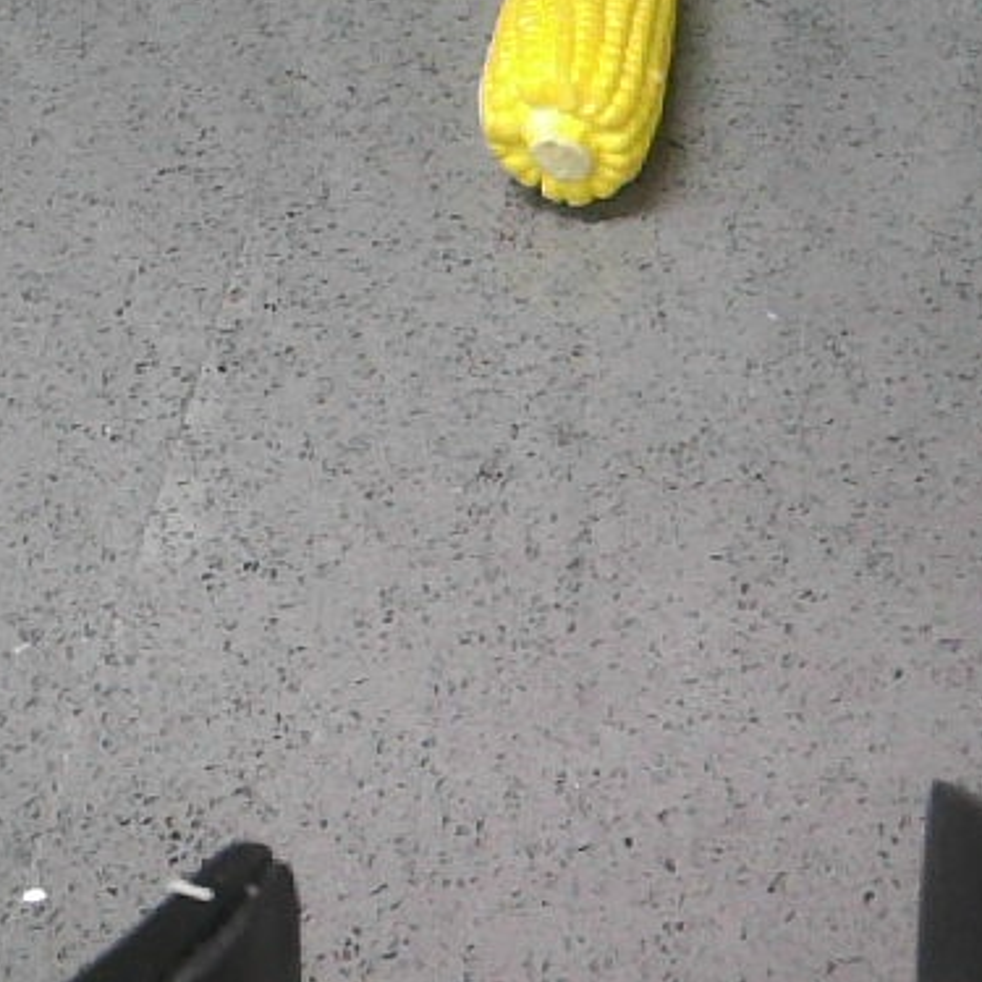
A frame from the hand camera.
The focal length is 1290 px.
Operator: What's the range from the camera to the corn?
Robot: Roughly 35.3 cm
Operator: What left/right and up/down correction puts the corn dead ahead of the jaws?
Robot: Left: 1.0 cm, then up: 7.3 cm
